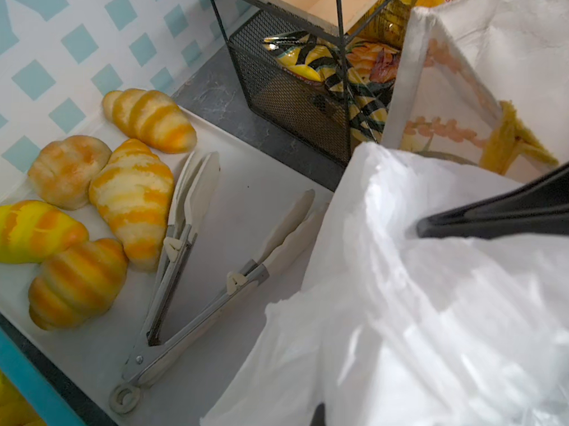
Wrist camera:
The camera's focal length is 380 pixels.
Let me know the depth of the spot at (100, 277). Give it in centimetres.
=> 37.8 centimetres.
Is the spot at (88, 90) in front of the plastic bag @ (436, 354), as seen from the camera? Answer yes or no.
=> No.
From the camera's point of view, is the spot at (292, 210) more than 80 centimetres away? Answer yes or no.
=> No.
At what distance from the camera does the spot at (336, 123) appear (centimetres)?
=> 38.3 centimetres.
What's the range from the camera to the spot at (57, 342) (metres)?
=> 0.385 metres.
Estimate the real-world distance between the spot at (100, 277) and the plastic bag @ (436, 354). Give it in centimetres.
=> 37.0 centimetres.
